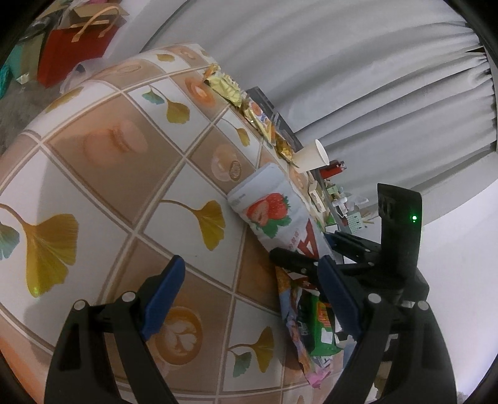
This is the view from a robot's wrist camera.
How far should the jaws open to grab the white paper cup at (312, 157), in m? About 0.06 m
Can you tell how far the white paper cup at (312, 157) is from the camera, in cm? About 43 cm
